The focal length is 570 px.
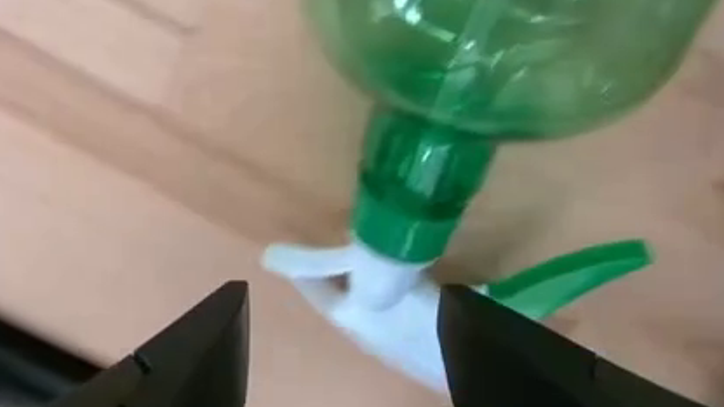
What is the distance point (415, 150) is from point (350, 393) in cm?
10.1

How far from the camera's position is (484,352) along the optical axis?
3.46 inches

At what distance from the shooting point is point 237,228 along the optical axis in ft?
0.607

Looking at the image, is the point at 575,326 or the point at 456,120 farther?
the point at 575,326

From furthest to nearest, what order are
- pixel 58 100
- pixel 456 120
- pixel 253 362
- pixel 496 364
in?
pixel 253 362, pixel 58 100, pixel 456 120, pixel 496 364

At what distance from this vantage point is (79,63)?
169 millimetres

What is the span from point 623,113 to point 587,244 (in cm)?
4.3

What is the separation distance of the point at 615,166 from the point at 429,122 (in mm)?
79

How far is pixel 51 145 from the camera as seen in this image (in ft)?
0.574

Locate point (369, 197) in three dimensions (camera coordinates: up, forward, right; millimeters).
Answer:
(2, 153, 2)

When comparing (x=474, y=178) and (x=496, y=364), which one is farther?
(x=474, y=178)

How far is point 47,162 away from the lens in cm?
17.6

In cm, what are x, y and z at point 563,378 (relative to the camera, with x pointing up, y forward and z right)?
(-2.1, 7.1, 2.4)

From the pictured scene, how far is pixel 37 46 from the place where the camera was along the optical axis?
0.167m

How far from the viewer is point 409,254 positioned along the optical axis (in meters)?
0.155

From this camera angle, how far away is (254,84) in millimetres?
174

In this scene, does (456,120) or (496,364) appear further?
(456,120)

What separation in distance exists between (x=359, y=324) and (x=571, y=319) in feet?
0.238

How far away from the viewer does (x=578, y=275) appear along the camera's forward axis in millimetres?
165

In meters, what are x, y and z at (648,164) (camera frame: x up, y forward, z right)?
(0.012, 0.188, 0.089)

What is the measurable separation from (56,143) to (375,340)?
0.124 meters

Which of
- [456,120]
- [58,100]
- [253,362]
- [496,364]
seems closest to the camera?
[496,364]

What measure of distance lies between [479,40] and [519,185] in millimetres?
67
